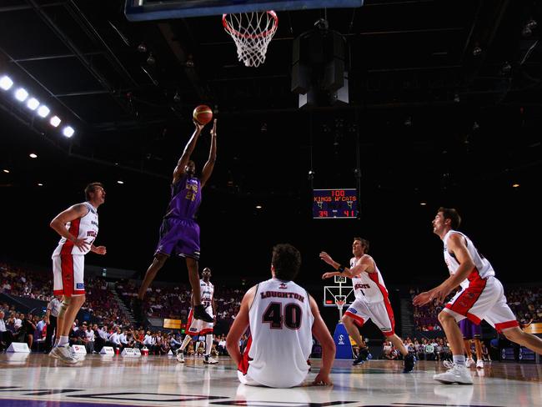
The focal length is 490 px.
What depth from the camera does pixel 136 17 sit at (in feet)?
16.8

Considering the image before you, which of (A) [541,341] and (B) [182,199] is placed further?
(B) [182,199]

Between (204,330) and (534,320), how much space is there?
17089 mm

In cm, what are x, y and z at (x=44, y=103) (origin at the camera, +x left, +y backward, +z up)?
(669, -1449, 295)

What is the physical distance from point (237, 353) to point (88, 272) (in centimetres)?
2650

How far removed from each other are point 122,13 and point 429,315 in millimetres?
23655

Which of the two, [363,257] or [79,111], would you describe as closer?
[363,257]

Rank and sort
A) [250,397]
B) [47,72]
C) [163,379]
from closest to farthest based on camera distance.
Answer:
[250,397] < [163,379] < [47,72]

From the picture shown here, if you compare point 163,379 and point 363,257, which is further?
point 363,257

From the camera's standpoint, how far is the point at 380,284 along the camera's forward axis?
7344 mm

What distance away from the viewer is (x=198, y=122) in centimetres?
555

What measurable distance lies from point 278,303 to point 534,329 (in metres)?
19.7

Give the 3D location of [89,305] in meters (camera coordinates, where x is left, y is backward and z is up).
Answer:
(8.69, -23.48, -4.89)

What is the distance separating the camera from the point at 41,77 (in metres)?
14.1

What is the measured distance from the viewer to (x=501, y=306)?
4.71m

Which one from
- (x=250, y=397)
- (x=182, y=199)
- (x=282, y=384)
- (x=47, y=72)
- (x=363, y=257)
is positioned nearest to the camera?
(x=250, y=397)

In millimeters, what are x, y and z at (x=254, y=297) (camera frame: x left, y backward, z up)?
(115, -3451, -661)

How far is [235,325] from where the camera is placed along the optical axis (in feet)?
11.5

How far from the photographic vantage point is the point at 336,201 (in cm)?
1677

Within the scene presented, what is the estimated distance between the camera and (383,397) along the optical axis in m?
3.08

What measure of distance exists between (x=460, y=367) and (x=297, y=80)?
261 inches

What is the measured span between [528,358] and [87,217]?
1826 centimetres

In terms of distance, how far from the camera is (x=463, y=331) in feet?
32.2
